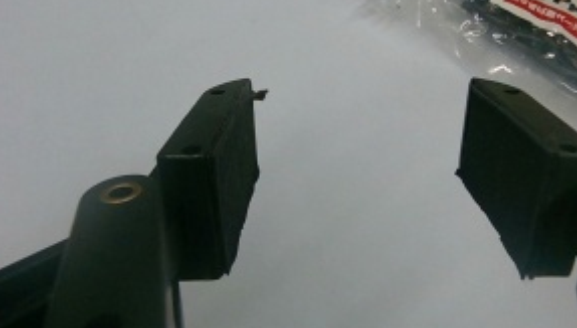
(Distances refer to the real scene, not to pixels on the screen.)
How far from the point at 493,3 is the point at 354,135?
120mm

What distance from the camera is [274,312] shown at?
0.17 m

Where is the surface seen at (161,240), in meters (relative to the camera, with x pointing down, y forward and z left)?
(0.011, 0.068, 0.019)

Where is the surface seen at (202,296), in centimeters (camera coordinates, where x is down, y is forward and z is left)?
(5.0, 17.5, 3.2)

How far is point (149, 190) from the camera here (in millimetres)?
80

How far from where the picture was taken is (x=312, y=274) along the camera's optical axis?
18.2cm

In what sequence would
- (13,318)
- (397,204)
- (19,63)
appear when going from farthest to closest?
1. (19,63)
2. (397,204)
3. (13,318)

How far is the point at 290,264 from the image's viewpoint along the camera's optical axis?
184mm

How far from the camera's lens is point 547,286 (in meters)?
0.18

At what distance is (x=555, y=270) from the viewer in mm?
82

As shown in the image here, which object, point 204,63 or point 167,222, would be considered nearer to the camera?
point 167,222

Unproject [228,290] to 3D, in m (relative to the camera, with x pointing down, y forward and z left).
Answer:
(0.049, 0.177, 0.023)

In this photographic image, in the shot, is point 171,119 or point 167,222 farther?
point 171,119

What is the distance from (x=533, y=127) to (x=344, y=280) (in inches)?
4.60

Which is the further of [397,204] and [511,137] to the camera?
[397,204]

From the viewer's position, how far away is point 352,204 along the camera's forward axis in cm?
19.7

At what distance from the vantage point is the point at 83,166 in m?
0.20

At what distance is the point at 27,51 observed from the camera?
228 mm

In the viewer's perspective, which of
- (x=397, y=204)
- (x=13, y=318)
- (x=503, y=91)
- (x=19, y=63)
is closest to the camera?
(x=13, y=318)

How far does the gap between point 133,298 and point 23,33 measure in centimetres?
22.7

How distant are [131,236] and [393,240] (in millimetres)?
141

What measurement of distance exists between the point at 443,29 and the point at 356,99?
72mm

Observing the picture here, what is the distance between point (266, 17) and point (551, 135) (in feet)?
0.65
